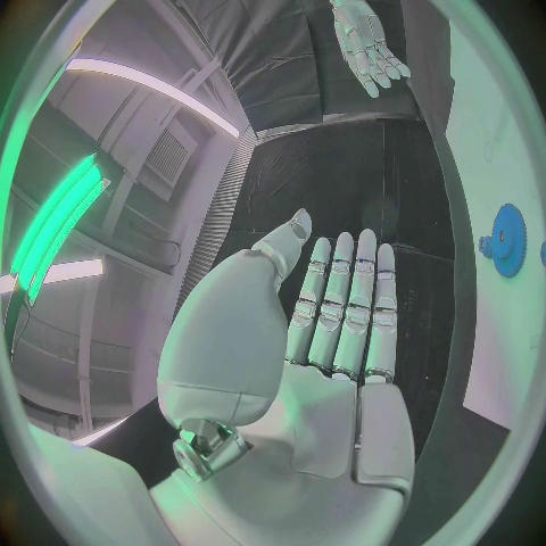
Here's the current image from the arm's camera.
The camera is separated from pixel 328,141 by 88.0 cm.
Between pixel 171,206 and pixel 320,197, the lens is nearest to pixel 320,197.
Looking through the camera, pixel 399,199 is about 60.8 cm away.
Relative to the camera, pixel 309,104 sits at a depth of 84.1 cm.
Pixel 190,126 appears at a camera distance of 156.5 cm.
